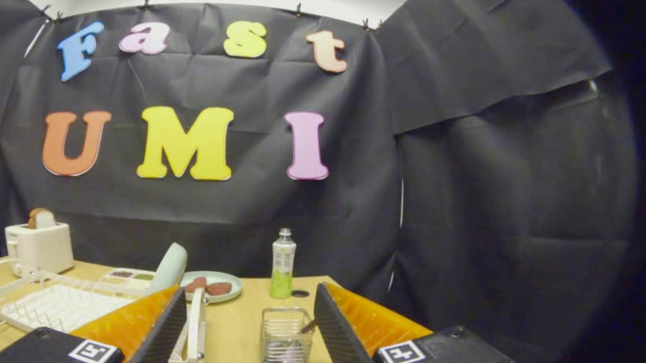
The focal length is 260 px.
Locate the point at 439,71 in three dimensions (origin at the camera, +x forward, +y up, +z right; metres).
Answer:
(0.845, 0.468, 0.481)

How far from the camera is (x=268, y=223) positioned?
915 millimetres

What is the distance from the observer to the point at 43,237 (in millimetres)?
352

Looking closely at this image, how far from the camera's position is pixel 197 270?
791 millimetres

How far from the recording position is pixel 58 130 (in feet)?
1.934

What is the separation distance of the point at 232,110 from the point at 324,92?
1.299 feet

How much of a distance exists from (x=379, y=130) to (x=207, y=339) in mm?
1027

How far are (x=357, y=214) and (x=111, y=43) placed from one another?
136.5 cm

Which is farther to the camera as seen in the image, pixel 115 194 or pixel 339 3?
pixel 339 3

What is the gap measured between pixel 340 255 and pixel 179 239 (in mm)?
608

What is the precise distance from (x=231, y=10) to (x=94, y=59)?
0.699 m

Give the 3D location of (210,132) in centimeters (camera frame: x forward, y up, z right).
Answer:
(87.0, 20.9, -40.1)

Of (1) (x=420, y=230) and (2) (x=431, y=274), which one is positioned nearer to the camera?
(2) (x=431, y=274)

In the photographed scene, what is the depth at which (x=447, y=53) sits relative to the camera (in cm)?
78.6

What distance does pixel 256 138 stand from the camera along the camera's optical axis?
936mm

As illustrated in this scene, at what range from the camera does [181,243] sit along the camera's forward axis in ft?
2.567

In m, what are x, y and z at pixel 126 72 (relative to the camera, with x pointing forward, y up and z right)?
(0.734, 0.523, -0.741)

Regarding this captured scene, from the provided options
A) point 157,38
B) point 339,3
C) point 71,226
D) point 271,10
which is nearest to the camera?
point 71,226

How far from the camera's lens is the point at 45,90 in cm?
53.9

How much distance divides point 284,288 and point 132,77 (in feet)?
3.363

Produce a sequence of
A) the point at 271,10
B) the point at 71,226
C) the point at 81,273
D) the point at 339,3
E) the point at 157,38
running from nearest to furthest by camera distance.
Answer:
the point at 81,273 → the point at 71,226 → the point at 157,38 → the point at 271,10 → the point at 339,3

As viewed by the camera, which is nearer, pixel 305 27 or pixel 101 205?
pixel 101 205

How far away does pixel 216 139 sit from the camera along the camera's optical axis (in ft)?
2.877
